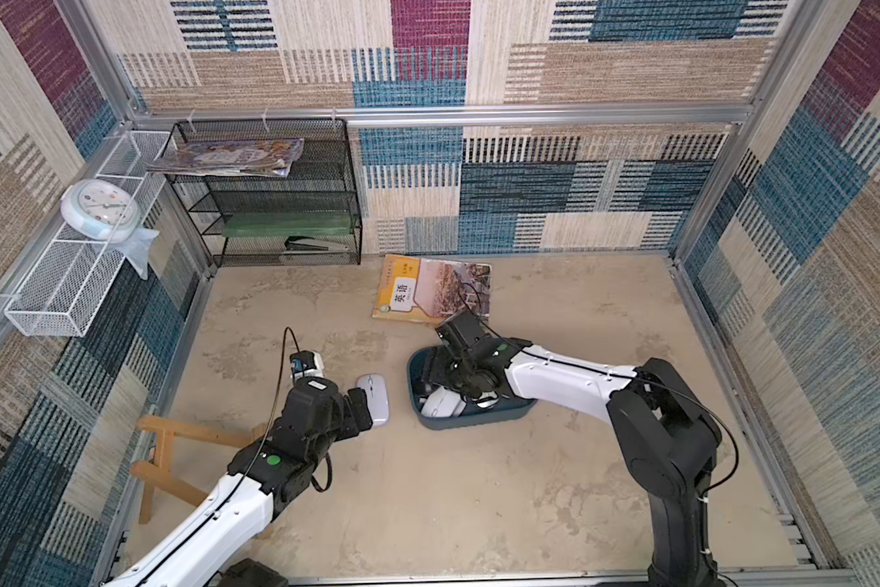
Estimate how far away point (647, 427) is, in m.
0.515
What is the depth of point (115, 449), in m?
0.895
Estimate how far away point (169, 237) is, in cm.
111.2
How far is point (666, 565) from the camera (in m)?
0.638
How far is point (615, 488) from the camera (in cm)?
87.3
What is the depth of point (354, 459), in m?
0.922
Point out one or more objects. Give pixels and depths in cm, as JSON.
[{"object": "magazine on shelf", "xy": [273, 157], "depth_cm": 88.7}, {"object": "black mesh desk shelf", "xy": [252, 191], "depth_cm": 110.7}, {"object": "wooden stand", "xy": [158, 471], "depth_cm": 68.5}, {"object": "white round clock", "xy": [95, 209], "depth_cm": 76.1}, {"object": "black stapler", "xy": [294, 243], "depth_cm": 111.4}]
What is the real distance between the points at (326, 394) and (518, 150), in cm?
68.2
